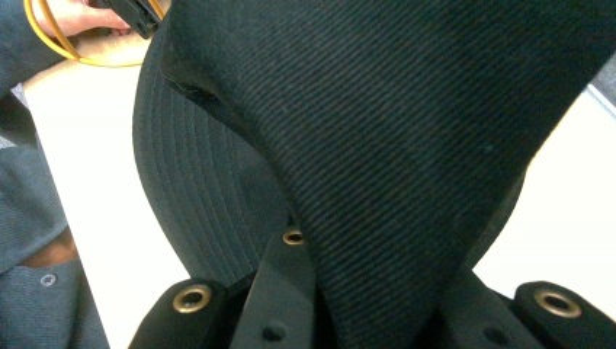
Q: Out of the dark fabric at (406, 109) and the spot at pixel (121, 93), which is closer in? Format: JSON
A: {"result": "dark fabric at (406, 109)"}
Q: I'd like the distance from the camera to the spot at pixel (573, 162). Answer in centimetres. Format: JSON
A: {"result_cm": 35.7}
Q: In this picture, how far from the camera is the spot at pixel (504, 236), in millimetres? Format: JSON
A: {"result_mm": 337}
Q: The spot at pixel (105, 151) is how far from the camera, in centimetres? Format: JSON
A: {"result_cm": 39.6}
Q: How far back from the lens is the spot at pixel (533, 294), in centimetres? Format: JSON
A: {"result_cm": 6.5}
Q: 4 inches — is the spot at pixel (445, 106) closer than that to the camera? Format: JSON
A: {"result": true}
